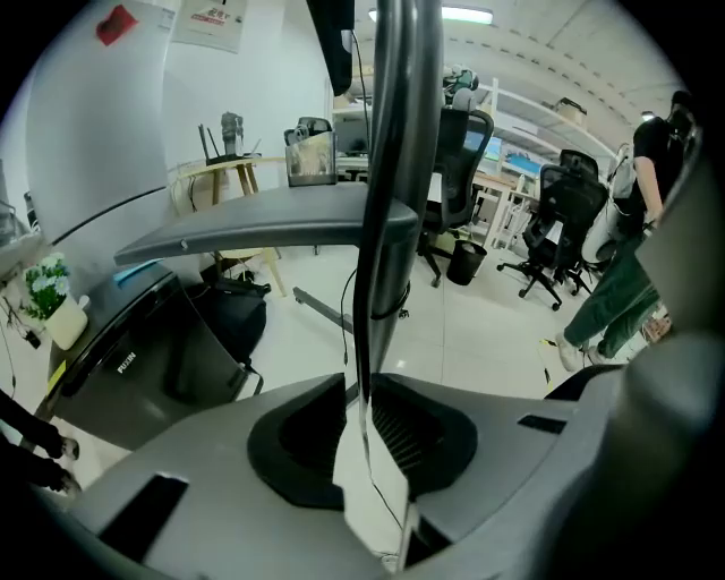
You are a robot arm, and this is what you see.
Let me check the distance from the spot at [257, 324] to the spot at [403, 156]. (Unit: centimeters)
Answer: Roughly 80 cm.
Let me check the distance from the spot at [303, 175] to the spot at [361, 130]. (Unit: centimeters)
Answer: Roughly 212 cm.
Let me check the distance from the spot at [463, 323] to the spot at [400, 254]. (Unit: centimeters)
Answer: Roughly 87 cm.
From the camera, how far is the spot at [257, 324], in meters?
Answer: Looks like 0.70 m.
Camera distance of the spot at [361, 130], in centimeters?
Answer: Somewhere near 163 cm.
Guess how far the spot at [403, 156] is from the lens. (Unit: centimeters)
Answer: 14 cm or so.
